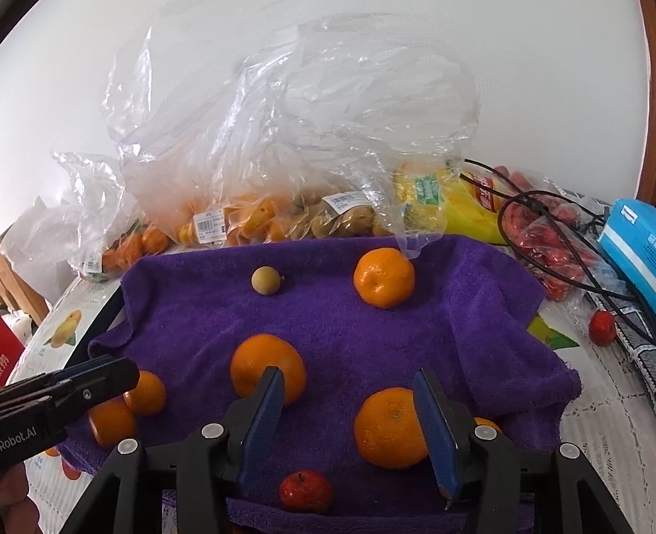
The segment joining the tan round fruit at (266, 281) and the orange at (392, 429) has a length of 6.4 in.
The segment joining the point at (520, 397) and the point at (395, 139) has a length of 8.2 in.
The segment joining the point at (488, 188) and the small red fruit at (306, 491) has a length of 12.1 in.
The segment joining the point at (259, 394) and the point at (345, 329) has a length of 4.8 in.
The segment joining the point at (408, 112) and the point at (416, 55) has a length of 2.7 in.
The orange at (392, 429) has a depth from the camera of 4.6 in.
